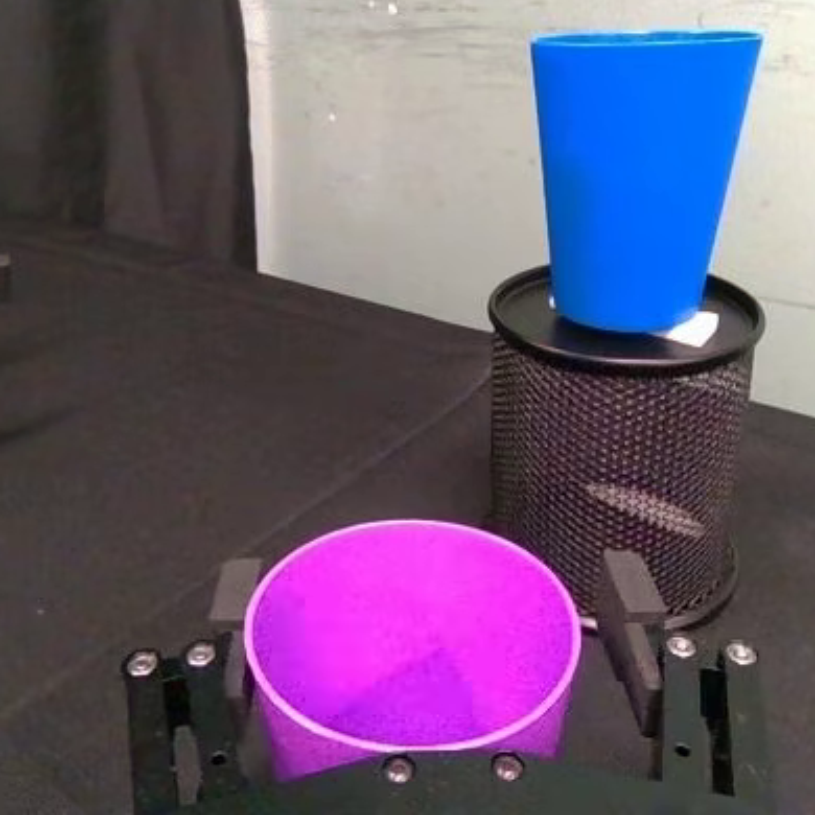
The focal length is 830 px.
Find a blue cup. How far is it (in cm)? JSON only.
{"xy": [644, 109], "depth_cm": 20.9}
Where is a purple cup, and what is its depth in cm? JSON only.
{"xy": [406, 636], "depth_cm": 16.9}
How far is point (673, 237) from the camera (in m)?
0.227
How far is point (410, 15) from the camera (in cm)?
81.9
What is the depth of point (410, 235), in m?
0.903
